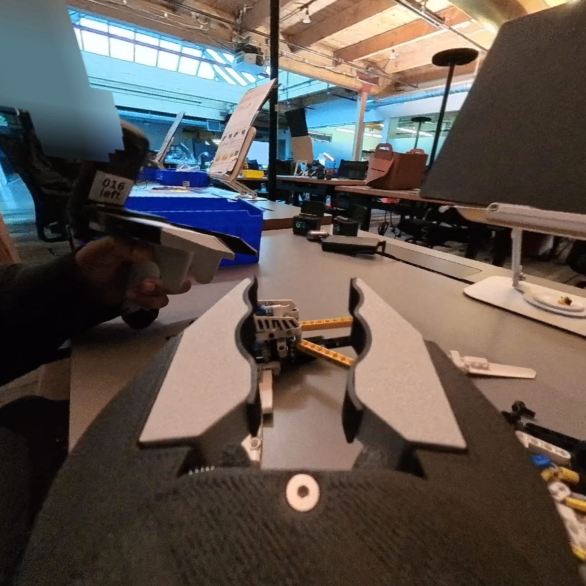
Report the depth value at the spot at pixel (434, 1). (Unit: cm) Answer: 413.3cm or so.
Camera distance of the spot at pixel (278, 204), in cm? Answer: Around 125.2cm.
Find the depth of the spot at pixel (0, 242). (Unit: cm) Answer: Around 142.0cm.
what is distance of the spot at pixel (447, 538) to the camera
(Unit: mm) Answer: It's 42mm away.
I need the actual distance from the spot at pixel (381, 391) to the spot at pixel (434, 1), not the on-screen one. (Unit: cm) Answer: It's about 629.3cm.
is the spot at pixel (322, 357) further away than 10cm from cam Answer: Yes
